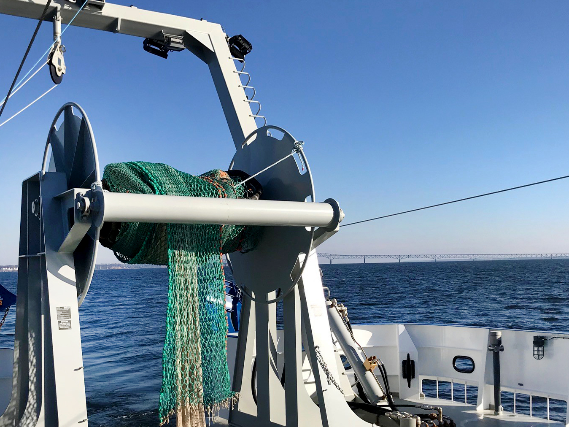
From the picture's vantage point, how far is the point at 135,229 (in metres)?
5.53

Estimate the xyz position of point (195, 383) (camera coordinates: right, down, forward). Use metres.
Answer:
(-0.82, 1.57, 5.43)

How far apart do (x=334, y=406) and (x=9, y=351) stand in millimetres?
4069

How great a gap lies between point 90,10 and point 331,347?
4.74 metres

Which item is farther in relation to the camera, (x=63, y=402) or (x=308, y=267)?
(x=308, y=267)

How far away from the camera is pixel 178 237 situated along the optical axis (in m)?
5.65

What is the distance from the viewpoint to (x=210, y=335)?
5.67 metres

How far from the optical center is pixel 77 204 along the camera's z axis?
15.8ft

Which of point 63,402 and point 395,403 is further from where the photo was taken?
point 395,403

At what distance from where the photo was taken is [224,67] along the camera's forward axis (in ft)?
25.9

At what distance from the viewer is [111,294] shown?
248 feet

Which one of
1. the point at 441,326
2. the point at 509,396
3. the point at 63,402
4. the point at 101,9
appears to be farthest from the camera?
the point at 509,396

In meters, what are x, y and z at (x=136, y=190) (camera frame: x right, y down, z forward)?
(-1.36, -0.21, 5.46)

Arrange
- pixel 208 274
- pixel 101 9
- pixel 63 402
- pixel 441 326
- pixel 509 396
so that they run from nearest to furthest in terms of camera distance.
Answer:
pixel 63 402 < pixel 208 274 < pixel 101 9 < pixel 441 326 < pixel 509 396

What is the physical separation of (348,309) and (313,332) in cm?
4091

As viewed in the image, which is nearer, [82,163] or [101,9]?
[82,163]

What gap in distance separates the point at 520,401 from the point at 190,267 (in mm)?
13693

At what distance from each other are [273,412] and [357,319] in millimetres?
32849

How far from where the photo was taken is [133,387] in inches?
659

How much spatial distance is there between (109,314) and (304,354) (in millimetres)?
38978

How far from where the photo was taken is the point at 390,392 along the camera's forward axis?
883cm

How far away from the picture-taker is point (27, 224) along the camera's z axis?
588 centimetres

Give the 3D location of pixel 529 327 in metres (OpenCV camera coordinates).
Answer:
(13.24, 6.17, 32.94)
